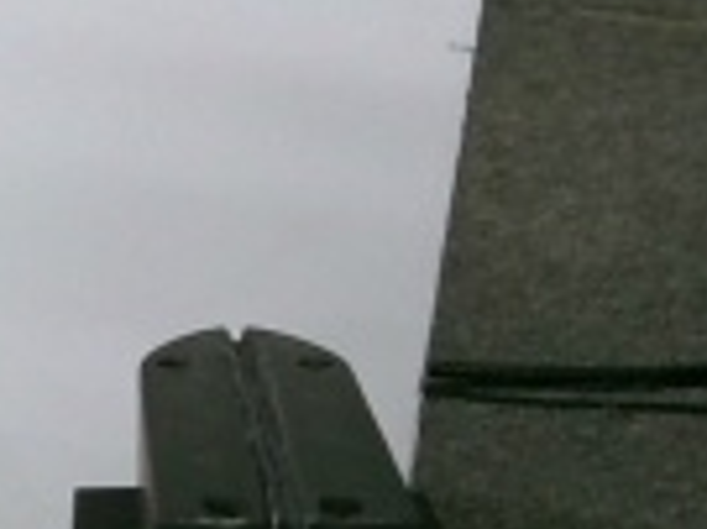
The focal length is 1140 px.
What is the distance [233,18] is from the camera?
19.9 centimetres

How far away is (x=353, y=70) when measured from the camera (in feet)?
0.637

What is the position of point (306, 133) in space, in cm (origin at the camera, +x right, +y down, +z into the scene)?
(-0.8, -2.1, 18.6)

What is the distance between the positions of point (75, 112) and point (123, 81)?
1.0 centimetres

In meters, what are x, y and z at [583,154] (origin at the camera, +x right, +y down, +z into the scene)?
(0.195, -0.094, 1.066)

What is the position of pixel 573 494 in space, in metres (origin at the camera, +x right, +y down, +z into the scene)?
(0.158, 0.172, 0.873)

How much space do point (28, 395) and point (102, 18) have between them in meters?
0.075

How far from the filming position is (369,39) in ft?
0.652

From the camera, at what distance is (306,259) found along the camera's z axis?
172 millimetres

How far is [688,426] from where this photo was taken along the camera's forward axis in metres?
0.917

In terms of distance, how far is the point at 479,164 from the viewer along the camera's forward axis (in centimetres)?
105.1

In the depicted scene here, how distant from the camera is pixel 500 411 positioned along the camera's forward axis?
2.986ft

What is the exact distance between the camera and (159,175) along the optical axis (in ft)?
0.584

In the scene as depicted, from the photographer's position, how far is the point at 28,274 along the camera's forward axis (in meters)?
0.165

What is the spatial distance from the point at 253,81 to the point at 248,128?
0.41 inches

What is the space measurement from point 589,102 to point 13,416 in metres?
0.996
